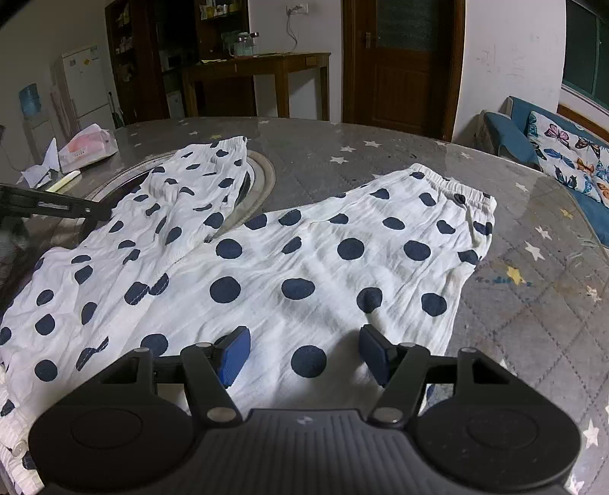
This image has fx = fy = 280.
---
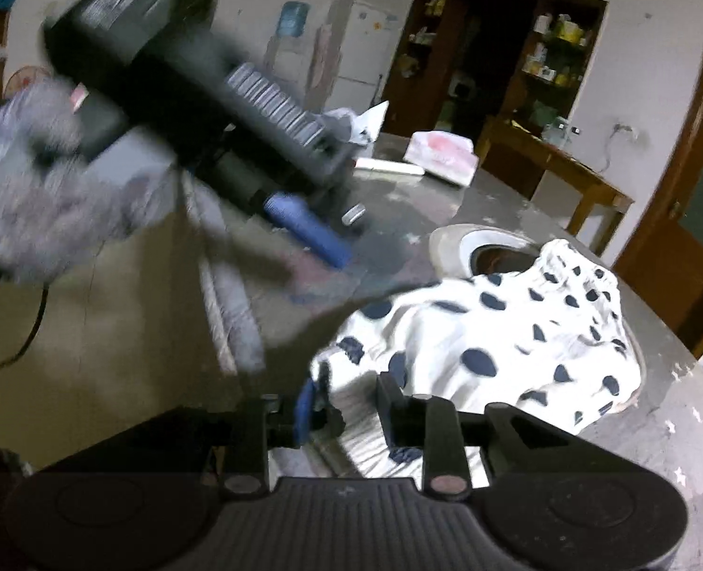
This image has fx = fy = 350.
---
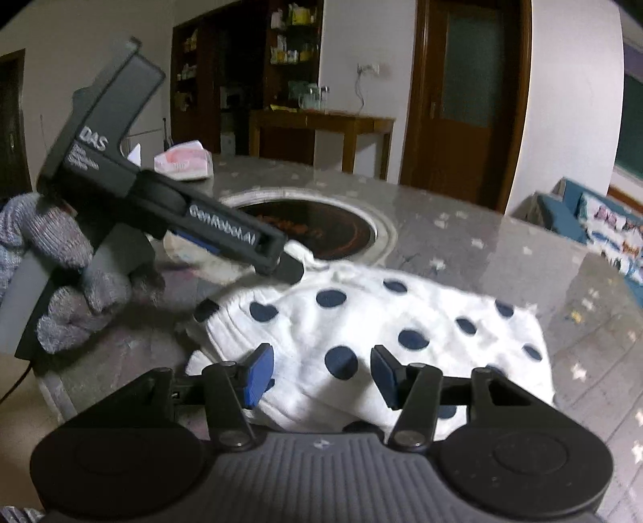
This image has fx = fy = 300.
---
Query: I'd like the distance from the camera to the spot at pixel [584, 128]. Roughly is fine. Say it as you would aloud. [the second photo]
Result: one hundred eighty-nine centimetres
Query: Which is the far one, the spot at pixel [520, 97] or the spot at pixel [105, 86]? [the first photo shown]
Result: the spot at pixel [105, 86]
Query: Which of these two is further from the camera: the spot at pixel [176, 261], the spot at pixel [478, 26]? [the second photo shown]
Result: the spot at pixel [478, 26]
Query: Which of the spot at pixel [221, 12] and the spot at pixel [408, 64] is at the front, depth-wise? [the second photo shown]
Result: the spot at pixel [221, 12]
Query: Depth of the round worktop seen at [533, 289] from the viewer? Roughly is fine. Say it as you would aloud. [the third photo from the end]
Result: nineteen centimetres
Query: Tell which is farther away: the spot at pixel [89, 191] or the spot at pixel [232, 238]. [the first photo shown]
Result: the spot at pixel [89, 191]
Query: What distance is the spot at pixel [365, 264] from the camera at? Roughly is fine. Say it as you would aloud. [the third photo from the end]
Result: twenty-one centimetres
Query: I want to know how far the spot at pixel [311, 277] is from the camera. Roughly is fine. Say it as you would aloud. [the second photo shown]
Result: twenty-seven centimetres
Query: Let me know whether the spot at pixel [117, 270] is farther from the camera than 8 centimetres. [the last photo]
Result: yep
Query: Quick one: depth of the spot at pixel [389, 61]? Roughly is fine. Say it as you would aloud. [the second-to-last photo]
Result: three hundred forty-seven centimetres
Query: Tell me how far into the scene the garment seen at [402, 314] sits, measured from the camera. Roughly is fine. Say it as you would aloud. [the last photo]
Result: twenty-one centimetres
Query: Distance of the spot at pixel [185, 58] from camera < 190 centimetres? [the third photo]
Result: nope
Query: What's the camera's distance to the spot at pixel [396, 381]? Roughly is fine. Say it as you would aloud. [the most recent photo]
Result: ten centimetres
